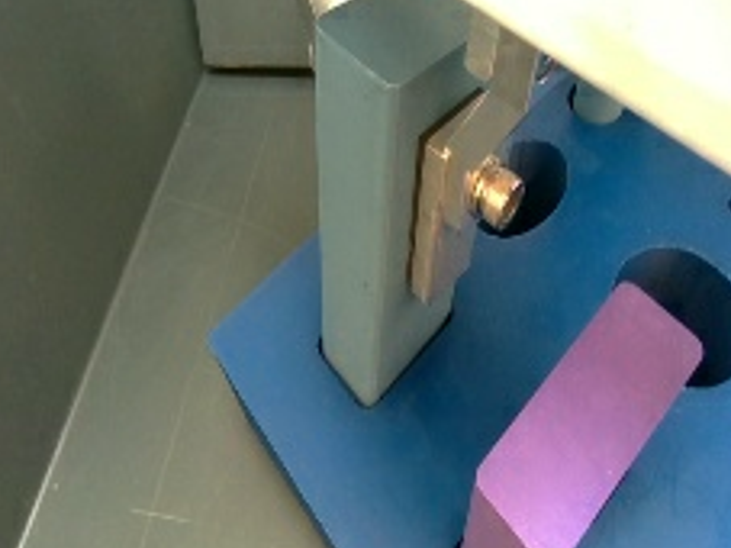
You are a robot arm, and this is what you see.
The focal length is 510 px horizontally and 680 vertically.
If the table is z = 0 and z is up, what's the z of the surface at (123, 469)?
0.0 inches

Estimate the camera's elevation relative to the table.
7.9 inches

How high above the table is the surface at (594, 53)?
6.1 inches

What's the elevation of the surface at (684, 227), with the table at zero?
1.5 inches

